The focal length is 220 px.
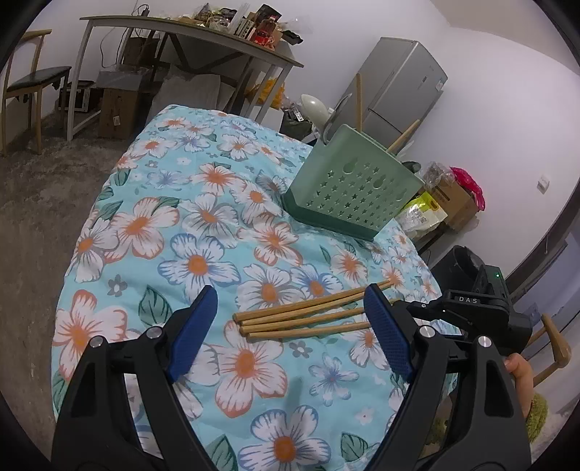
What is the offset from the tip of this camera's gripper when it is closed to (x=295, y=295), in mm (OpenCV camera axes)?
(4, 24, 70)

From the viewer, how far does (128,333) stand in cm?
10.1

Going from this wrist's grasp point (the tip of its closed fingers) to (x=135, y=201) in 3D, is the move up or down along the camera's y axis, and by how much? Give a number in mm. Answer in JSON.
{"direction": "up", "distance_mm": 63}

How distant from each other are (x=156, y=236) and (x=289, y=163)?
11.55 inches

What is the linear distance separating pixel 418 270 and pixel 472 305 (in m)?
0.229

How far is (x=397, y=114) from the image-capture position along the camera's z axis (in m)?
1.737

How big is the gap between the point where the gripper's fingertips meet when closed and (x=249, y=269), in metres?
0.072

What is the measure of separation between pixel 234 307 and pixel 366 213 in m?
0.247

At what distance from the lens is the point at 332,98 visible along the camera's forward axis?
2.086m

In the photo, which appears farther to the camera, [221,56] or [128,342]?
[221,56]

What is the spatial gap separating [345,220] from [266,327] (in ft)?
0.721

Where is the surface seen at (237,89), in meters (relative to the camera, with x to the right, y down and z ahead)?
(-0.401, -1.054, 1.397)

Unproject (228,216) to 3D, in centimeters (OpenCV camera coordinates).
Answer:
(-6.2, -1.4, 21.5)

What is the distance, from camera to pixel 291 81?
1887mm

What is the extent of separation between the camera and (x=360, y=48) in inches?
66.75

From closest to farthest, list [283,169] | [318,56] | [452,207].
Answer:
1. [283,169]
2. [452,207]
3. [318,56]

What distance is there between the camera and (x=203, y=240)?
0.597 ft

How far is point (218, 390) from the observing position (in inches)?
4.31

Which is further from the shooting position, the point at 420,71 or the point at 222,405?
the point at 420,71

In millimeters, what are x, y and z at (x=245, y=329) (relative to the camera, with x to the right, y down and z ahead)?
(-33, 72, 150)

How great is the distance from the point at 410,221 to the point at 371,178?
1.296 meters

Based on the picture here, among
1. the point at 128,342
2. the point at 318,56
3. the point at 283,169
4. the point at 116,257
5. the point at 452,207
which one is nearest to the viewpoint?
the point at 128,342

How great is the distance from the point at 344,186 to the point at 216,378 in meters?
0.254

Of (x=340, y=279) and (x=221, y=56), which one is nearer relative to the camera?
(x=340, y=279)

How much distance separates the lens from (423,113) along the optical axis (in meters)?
1.761

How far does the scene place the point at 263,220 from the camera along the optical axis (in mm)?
243

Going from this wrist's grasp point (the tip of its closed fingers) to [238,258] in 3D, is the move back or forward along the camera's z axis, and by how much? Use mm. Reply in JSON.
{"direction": "forward", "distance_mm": 65}
